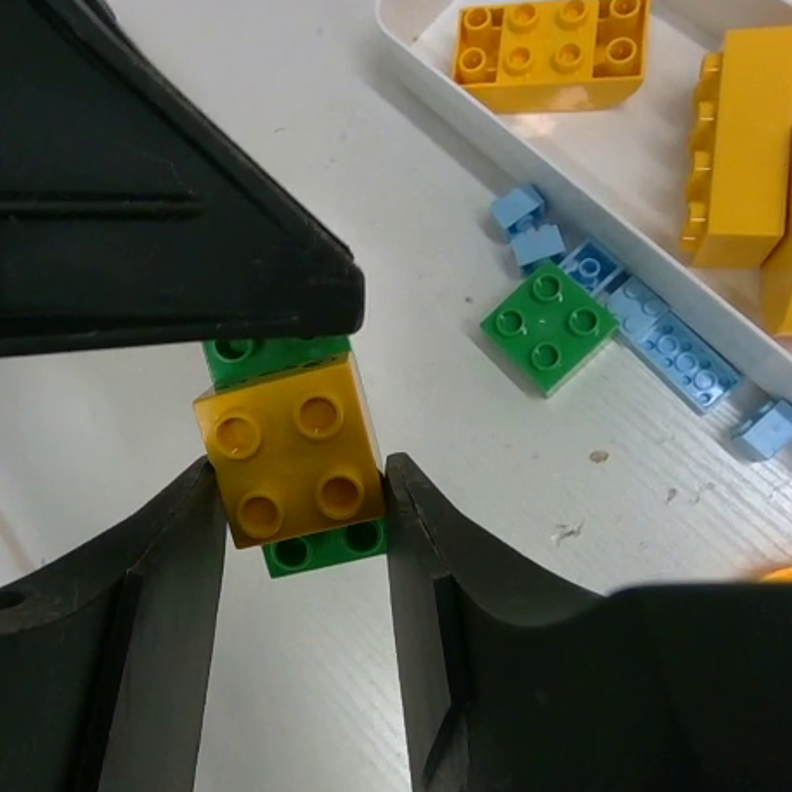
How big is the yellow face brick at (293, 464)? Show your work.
True size: about 3.1 cm
Endpoints: (272, 378), (311, 532)
Apparent size = sqrt((311 - 272)^2 + (532 - 378)^2) = 159 px
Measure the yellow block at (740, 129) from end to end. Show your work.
True size: about 6.7 cm
Endpoints: (730, 265), (749, 30)
Apparent size = sqrt((749 - 730)^2 + (265 - 30)^2) = 236 px
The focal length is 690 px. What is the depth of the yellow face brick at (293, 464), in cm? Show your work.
Depth = focal length * true size / apparent size = 690 * 3.1 / 159 = 13.5 cm
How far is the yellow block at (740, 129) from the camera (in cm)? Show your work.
Depth = focal length * true size / apparent size = 690 * 6.7 / 236 = 19.6 cm
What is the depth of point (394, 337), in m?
0.26
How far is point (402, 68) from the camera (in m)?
0.25
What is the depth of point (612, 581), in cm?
22.1
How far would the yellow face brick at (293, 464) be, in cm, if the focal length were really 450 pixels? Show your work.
Depth = focal length * true size / apparent size = 450 * 3.1 / 159 = 8.8 cm
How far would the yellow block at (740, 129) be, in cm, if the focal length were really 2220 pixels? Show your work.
Depth = focal length * true size / apparent size = 2220 * 6.7 / 236 = 63.0 cm
